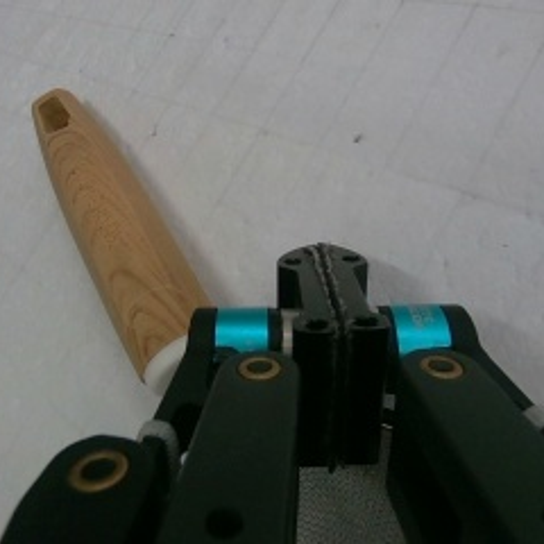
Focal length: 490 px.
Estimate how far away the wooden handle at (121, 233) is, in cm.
13.1
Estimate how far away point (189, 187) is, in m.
0.142
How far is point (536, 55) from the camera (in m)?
0.109
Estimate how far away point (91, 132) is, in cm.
15.7
